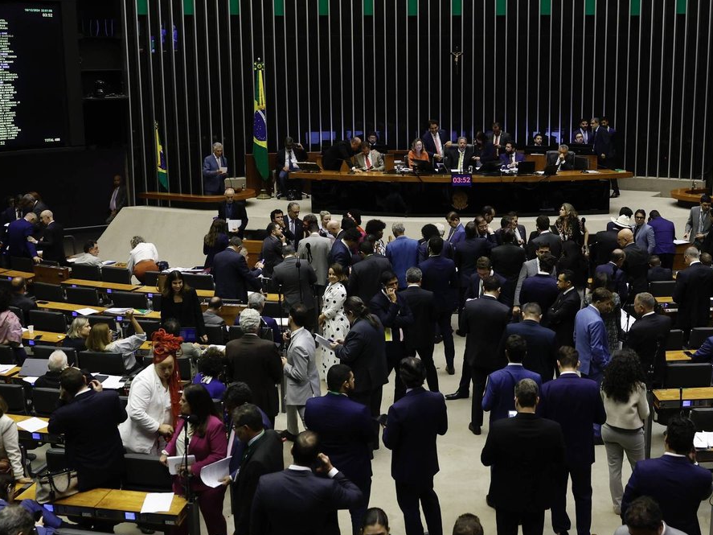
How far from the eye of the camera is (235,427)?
5.46 m

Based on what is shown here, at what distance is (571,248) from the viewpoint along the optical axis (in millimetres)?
10086

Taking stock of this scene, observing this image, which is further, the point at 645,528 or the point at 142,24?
the point at 142,24

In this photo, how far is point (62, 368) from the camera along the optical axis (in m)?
7.48

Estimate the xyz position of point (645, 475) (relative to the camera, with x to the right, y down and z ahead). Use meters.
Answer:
(1.47, 1.06, 4.95)

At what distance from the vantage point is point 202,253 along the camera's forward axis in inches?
656

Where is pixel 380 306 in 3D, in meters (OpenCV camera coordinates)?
(0.21, 0.33, 8.46)

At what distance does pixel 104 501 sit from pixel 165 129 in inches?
557

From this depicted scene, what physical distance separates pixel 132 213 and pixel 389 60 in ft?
19.3

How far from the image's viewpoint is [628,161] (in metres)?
19.5

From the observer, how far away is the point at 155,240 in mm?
17170

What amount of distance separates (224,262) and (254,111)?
355 inches

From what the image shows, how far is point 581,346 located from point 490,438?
7.73 feet

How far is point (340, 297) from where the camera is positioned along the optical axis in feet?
28.6

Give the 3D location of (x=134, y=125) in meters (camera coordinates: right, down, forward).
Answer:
(-4.24, -2.71, 19.44)

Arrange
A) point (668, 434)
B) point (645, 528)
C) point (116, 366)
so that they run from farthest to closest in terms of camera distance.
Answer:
point (116, 366) → point (668, 434) → point (645, 528)

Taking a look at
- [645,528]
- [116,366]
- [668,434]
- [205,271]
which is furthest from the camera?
[205,271]

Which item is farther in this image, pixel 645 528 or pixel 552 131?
pixel 552 131

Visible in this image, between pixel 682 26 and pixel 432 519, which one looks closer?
pixel 432 519

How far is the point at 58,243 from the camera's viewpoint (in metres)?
13.5

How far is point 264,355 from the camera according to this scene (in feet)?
22.9

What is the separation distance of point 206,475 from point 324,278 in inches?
224

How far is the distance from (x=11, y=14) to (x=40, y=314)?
698cm
